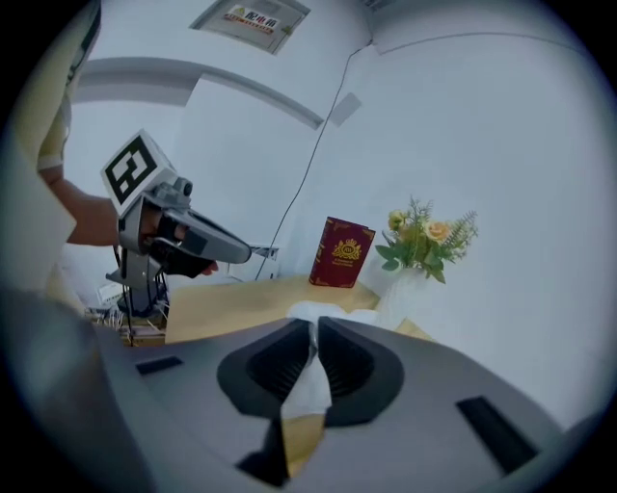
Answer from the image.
> I want to know how far point (420,152) is from the camera. Measure in inches. Roughly is fine.
16
> I want to know how far point (388,190) is from the camera. Measure in inches. Roughly is fine.
20
> I want to know how far point (436,248) is from the camera. Measure in inches. Roughly is fine.
9
> I want to know how far point (346,288) is from the camera. Measure in inches. Roughly is fine.
20
> I want to know how far point (243,297) is from the camera. Measure in inches. Roughly is fine.
13
